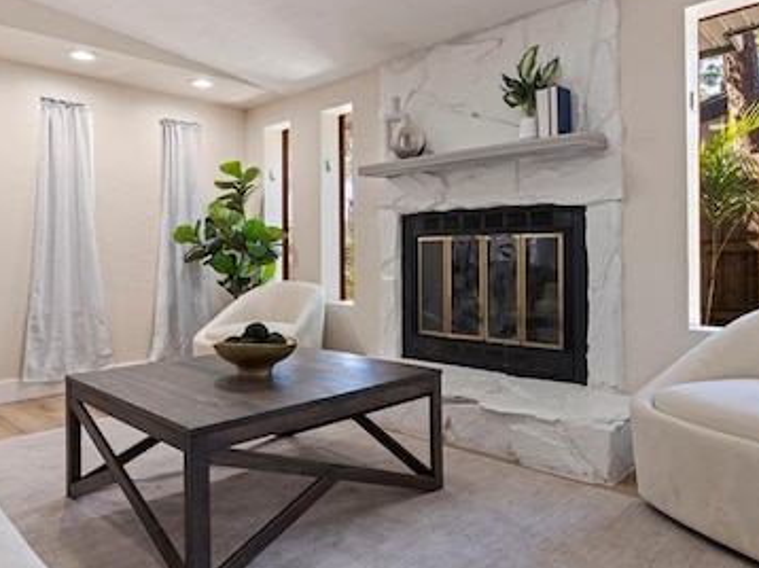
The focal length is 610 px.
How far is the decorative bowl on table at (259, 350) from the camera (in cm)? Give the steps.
Edges: (237, 374), (281, 333)
Real size ≈ 22.8 cm
Apparent size = √((281 - 237)² + (374 - 333)²) = 60 px
Depth = focal length · real size / apparent size = 610 · 22.8 / 60 = 231.8 cm
